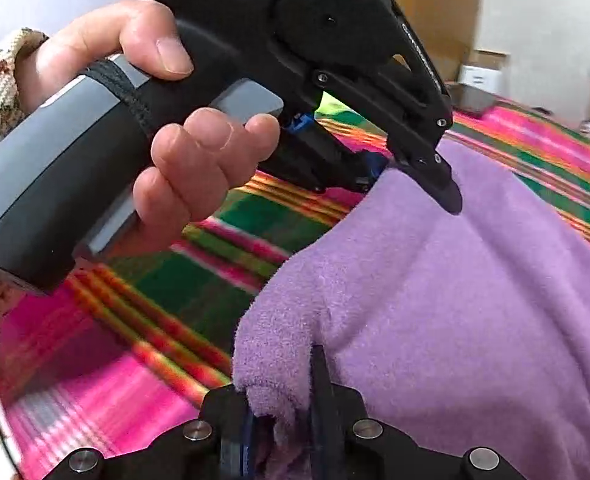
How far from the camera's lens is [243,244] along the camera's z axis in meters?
0.231

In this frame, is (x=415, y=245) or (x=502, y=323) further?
(x=415, y=245)

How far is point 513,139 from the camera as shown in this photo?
403 mm

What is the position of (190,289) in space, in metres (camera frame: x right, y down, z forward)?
(-0.058, 0.027, 0.203)

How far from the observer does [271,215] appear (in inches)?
10.06

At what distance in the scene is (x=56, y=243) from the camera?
87 millimetres

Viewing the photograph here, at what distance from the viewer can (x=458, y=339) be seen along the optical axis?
0.136 metres

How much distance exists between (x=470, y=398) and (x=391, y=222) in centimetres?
8.4

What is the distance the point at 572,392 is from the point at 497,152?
31.0 cm

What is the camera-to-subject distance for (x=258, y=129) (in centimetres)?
12.1

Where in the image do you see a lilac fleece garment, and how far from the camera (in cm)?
(500, 315), 14.5 cm

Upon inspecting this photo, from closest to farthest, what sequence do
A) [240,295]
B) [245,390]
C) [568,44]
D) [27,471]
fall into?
[245,390] < [27,471] < [240,295] < [568,44]

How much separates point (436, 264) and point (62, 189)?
14.8cm

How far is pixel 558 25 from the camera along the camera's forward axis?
3.179 feet

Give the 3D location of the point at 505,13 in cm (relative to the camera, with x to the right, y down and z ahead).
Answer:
(82.3, -89.9, 111.4)

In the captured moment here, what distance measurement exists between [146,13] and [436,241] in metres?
0.154

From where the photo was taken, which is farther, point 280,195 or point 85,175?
point 280,195

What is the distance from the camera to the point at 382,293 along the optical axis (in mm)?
149
